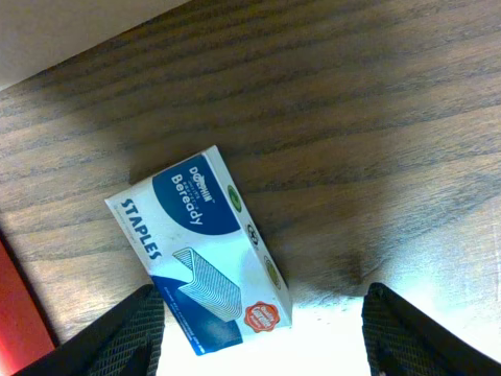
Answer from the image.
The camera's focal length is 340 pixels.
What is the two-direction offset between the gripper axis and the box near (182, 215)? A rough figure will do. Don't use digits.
Left: two centimetres, up: three centimetres.
